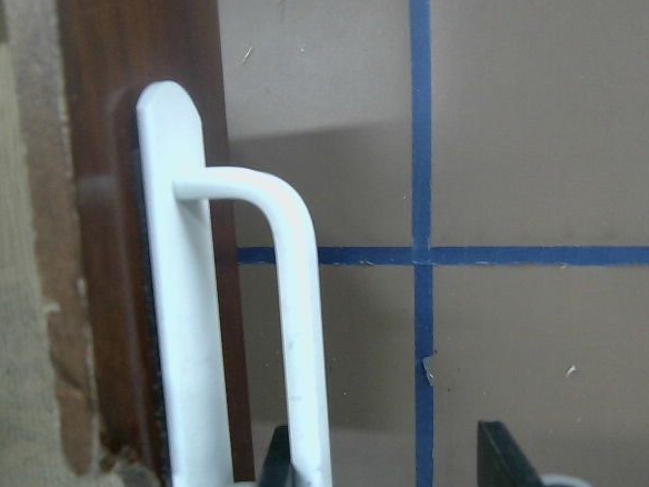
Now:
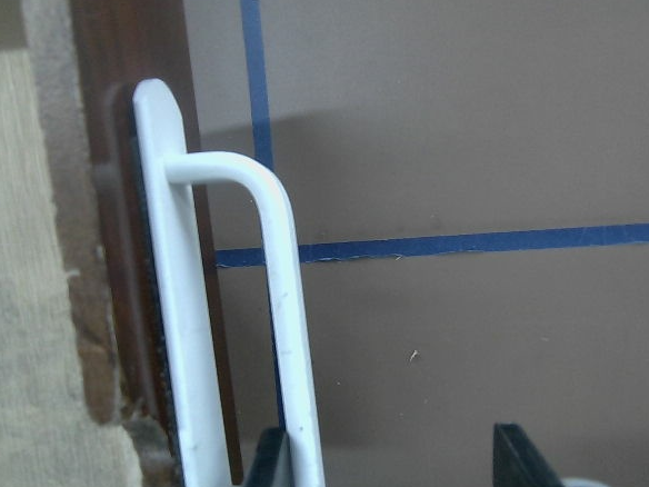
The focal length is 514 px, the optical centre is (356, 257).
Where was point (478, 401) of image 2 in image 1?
[638, 424]
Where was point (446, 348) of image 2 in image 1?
[607, 366]
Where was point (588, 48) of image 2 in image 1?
out of view
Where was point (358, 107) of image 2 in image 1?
[531, 102]
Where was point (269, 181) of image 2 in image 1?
moved
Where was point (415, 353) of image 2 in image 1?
[572, 368]
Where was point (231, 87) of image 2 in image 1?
[391, 74]
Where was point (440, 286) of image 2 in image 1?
[607, 299]
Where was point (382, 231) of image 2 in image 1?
[547, 237]
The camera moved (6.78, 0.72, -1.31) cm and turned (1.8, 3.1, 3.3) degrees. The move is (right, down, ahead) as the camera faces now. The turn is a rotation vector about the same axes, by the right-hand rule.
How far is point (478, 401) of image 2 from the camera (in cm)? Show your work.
In image 1: (638, 424)
Lens distortion: small
Corrected for the turn = (638, 424) rotated by (-1.8, -3.1, -3.3) degrees = (615, 422)
Shift in x = 615 - 478 = 137 px
Pixels from centre = 615 - 356 = 259 px
Depth = (focal length * move right - pixels from centre * move ahead) / shift = (514 * 6.78 - 259 * (-1.31)) / 137 = (3484.92 - (-339.29)) / 137 = 3824.21 / 137 = 27.9 cm
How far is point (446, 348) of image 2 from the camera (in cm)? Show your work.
In image 1: (607, 366)
Lens distortion: small
Corrected for the turn = (607, 366) rotated by (-1.8, -3.1, -3.3) degrees = (581, 366)
Shift in x = 581 - 446 = 135 px
Pixels from centre = 581 - 356 = 225 px
Depth = (focal length * move right - pixels from centre * move ahead) / shift = (514 * 6.78 - 225 * (-1.31)) / 135 = (3484.92 - (-294.75)) / 135 = 3779.67 / 135 = 28.0 cm
